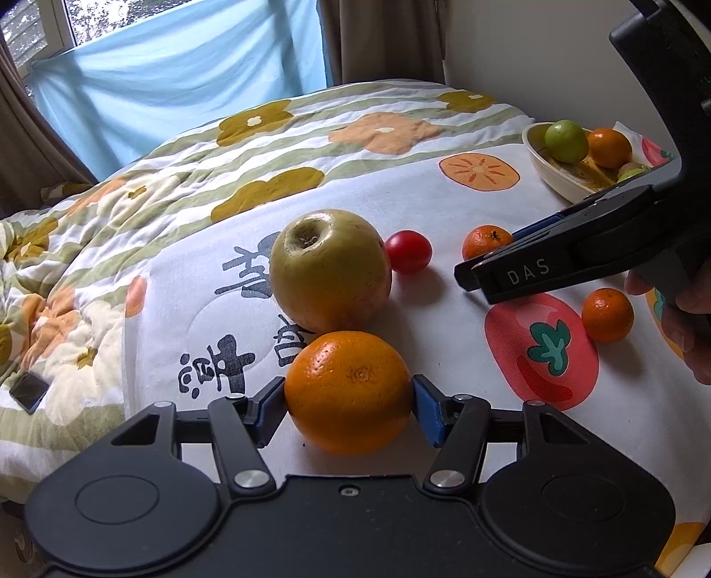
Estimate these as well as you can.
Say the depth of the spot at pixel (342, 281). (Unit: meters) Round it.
Around 0.17 m.
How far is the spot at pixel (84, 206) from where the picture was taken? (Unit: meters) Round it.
Around 0.75 m.
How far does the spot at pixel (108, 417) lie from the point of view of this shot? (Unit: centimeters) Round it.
Around 37 cm.
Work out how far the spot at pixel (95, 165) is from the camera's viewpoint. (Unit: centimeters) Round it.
Around 109 cm.
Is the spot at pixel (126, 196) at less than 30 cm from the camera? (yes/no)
No.
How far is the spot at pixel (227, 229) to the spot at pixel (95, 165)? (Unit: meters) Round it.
Around 1.46 m.
